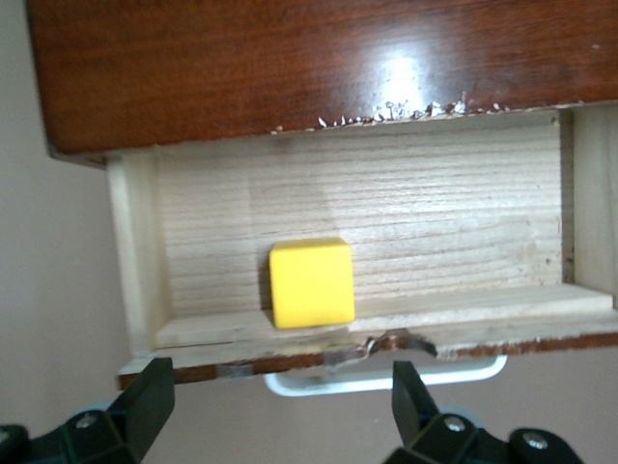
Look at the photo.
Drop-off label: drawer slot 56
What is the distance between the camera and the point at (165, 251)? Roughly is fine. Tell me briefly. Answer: Around 27 cm.
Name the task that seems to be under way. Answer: Possibly moving a block into or out of a drawer
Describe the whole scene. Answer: An open, pale wooden drawer sits beneath a glossy reddish-brown wooden top with a chipped edge. A yellow block is inside the drawer near its front, and a light-coloured handle is on the drawer's front. Two black gripper fingers reach in from the bottom of the view.
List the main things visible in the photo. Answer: Drawer, yellow block, handle, gripper fingers, wooden top
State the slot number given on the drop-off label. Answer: 56
